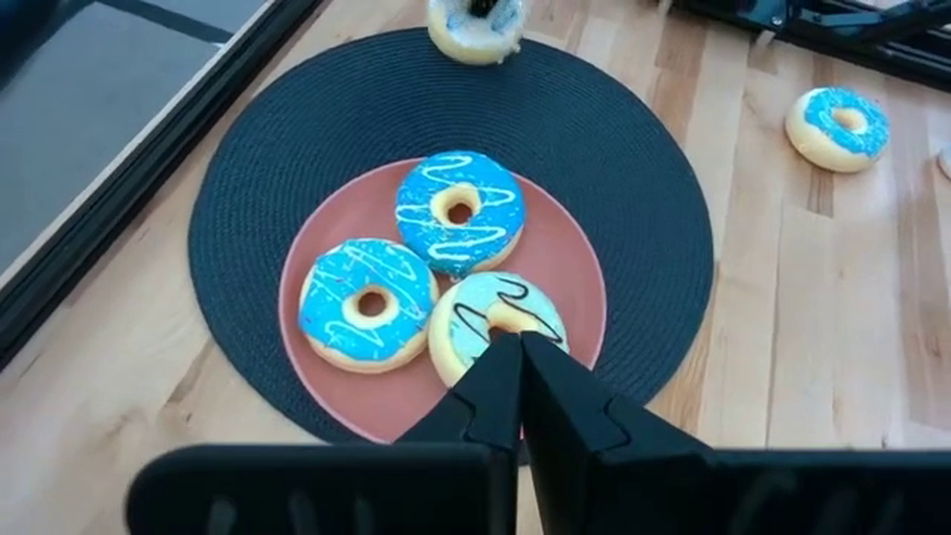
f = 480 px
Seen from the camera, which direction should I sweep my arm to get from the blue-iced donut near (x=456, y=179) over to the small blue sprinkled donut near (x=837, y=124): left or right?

right

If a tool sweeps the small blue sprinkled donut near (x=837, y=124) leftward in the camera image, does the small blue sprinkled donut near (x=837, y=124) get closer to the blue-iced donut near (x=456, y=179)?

yes

